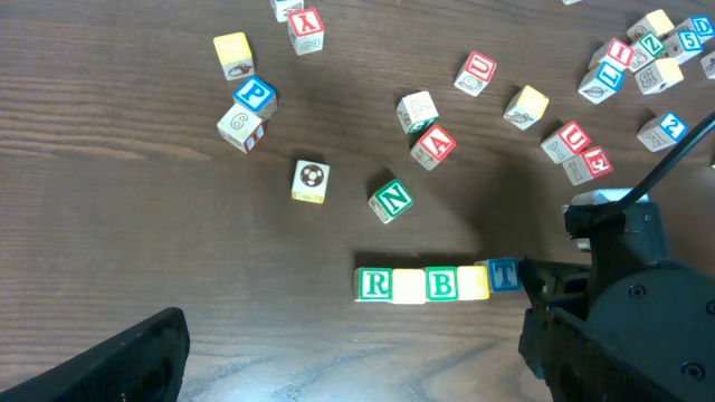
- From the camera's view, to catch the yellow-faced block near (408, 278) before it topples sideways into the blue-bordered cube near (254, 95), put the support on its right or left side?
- left
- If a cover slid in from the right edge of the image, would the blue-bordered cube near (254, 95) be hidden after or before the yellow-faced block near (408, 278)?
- after
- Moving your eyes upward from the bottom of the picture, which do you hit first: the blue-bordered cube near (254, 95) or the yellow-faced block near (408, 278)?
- the yellow-faced block
